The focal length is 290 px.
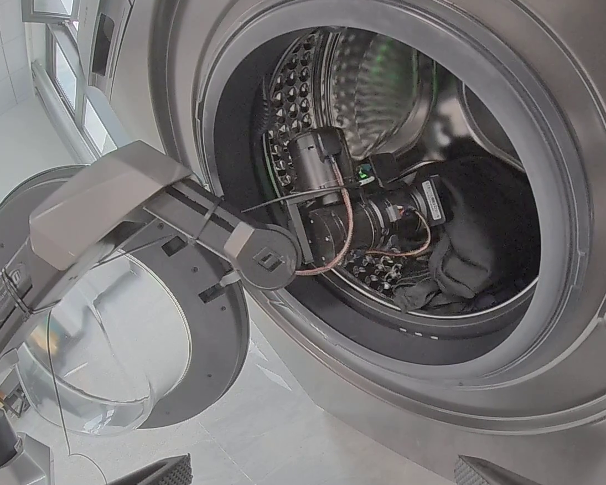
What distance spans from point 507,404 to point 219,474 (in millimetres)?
667

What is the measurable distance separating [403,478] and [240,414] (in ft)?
1.553

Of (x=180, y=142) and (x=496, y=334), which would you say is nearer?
(x=496, y=334)

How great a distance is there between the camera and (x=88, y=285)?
0.276 metres

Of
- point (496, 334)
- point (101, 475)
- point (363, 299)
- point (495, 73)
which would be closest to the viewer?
point (495, 73)

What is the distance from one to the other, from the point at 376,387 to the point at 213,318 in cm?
22.8

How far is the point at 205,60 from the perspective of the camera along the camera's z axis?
0.651ft

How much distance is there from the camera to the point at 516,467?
187 millimetres

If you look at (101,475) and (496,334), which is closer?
(496,334)

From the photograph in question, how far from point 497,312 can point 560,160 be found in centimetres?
17.5

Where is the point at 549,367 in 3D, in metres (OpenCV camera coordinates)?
(0.155, 0.069, 0.131)

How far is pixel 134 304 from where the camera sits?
313mm

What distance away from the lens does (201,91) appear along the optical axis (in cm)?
21.4

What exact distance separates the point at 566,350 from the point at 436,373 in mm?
122

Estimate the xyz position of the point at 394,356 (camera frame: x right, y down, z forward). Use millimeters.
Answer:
(94, 114, 269)

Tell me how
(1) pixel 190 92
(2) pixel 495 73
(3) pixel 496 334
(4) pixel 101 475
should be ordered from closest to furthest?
(2) pixel 495 73 < (3) pixel 496 334 < (1) pixel 190 92 < (4) pixel 101 475

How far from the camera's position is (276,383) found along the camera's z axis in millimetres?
733

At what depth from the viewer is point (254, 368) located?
0.839 metres

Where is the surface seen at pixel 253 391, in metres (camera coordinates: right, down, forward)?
(-0.150, 0.423, 0.747)

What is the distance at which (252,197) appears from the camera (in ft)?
1.057

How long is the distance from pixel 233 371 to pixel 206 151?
306mm

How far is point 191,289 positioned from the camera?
1.131ft

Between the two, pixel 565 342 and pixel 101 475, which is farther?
pixel 101 475
